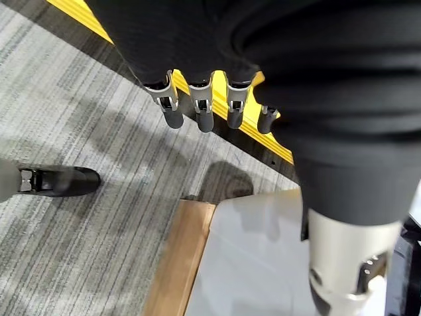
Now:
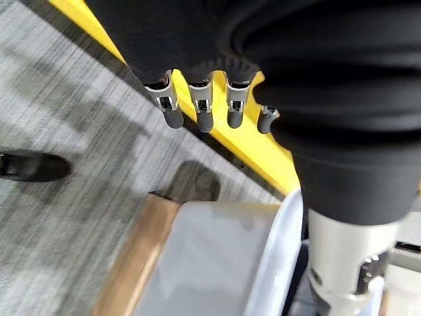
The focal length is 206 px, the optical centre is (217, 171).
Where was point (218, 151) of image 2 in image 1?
[244, 149]
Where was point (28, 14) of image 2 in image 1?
[47, 35]
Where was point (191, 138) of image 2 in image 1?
[215, 139]
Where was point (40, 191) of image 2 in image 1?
[76, 205]
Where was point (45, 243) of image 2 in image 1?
[85, 259]
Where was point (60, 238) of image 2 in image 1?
[98, 252]
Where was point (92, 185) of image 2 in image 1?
[124, 195]
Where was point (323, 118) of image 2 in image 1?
on the gripper
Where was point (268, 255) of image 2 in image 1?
hidden
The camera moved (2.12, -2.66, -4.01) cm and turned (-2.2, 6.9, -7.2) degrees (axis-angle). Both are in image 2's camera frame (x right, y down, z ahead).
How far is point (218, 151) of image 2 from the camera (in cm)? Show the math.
Same point in image 1: (244, 149)
Lens distortion: small
With the camera's turn undone = (244, 149) rotated by (2.2, -6.9, 7.2) degrees = (222, 143)
Shift in y = 143 - 151 = -8 px, too small to triangulate
Estimated depth ≈ 76.0 cm
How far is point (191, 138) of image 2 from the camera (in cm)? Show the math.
Same point in image 1: (215, 139)
Lens distortion: small
With the camera's turn undone = (215, 139) rotated by (2.2, -6.9, 7.2) degrees = (195, 129)
Shift in y = 129 - 138 = -9 px, too small to triangulate
Estimated depth ≈ 68.3 cm
